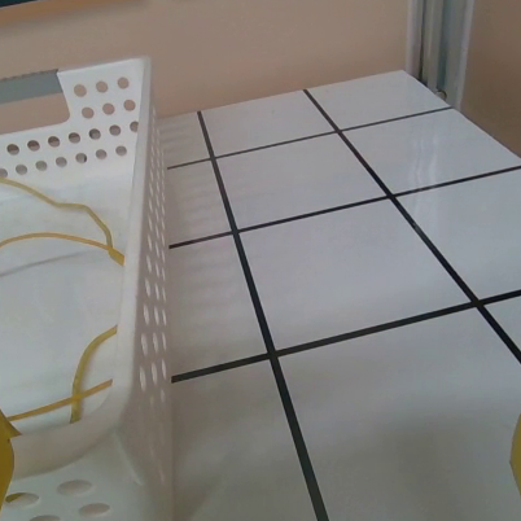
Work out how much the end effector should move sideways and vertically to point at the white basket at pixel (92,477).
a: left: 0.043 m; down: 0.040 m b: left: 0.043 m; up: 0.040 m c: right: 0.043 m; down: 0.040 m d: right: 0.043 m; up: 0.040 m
a
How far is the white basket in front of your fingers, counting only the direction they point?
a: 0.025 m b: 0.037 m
a
